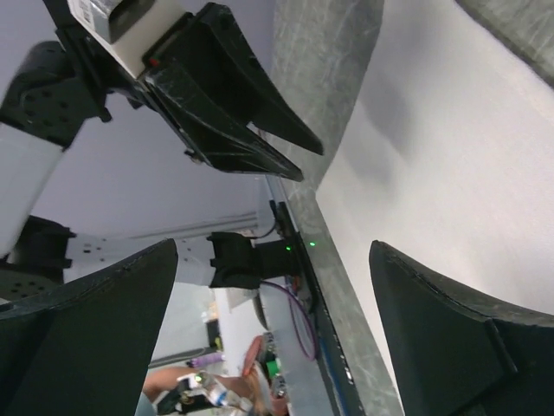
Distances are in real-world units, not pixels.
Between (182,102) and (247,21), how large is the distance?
40.0 cm

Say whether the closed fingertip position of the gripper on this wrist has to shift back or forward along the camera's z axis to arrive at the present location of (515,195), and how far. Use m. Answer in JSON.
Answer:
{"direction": "forward", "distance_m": 0.021}

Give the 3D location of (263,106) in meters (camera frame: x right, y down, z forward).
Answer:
(-0.015, -0.075, 0.254)

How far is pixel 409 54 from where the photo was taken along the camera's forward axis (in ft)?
0.760

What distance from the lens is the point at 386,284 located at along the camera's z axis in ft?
0.416

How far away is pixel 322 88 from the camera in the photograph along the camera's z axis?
38.8cm

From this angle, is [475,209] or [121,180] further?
[121,180]

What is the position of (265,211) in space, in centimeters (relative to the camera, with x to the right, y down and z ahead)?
(-4.3, 1.3, 80.0)

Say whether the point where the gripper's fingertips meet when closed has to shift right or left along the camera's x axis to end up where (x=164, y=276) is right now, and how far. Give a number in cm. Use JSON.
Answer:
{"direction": "left", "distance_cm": 4.2}

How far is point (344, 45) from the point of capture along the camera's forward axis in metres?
0.322

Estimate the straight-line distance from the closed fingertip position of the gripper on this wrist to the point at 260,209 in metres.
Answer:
0.709

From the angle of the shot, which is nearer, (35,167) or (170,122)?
(170,122)

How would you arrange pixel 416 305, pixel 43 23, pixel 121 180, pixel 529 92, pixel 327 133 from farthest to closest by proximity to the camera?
pixel 121 180
pixel 43 23
pixel 327 133
pixel 529 92
pixel 416 305

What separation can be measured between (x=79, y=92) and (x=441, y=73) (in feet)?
0.891

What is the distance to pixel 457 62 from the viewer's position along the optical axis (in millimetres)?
193

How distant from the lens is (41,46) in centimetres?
29.6

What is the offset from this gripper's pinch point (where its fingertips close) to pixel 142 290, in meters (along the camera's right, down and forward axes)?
(-0.042, 0.010, -0.035)

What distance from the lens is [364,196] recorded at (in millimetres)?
322

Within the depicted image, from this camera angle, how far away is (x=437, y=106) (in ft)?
0.701

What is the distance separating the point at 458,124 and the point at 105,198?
73.8 cm

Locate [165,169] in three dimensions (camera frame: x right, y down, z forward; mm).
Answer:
(-258, -80, 744)

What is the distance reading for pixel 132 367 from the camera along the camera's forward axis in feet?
0.354

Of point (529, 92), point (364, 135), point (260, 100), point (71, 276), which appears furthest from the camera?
point (71, 276)

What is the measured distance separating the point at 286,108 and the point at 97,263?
346mm

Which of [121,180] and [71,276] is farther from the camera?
[121,180]

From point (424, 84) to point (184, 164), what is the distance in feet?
2.004

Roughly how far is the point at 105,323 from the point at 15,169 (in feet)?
0.999
